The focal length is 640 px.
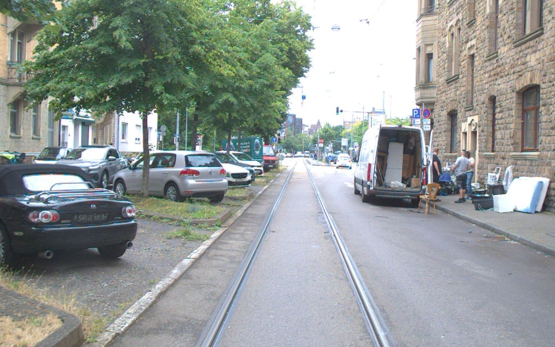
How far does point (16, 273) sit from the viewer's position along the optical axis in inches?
263

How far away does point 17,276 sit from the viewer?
675 centimetres

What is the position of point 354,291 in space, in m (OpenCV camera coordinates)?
(0.88, 1.28, 7.33)

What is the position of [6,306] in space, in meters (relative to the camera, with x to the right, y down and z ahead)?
(-2.22, 1.04, 5.46)

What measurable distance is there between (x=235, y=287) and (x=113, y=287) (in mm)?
1365

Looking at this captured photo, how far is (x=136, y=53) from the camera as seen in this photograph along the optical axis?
15408 mm

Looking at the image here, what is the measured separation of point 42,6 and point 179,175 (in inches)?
480

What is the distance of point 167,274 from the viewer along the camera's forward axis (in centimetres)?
801

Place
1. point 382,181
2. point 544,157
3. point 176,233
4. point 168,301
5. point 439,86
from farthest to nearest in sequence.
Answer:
1. point 439,86
2. point 382,181
3. point 544,157
4. point 176,233
5. point 168,301

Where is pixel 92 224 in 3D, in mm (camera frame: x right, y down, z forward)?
(-2245, 592, 7981)

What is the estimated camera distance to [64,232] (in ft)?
25.5

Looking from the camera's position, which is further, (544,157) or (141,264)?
(544,157)

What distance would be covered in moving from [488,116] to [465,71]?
150 inches

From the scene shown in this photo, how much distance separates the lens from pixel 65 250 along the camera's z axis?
8068 millimetres

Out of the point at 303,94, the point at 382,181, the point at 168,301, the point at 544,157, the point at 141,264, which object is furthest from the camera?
the point at 303,94

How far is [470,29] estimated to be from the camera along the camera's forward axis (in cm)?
2601

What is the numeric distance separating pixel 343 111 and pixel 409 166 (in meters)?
46.2

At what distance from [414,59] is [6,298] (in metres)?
34.0

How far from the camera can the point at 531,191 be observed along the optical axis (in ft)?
57.1

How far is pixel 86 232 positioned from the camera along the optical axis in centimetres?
791

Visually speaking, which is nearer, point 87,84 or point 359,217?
point 87,84

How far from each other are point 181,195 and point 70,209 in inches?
407
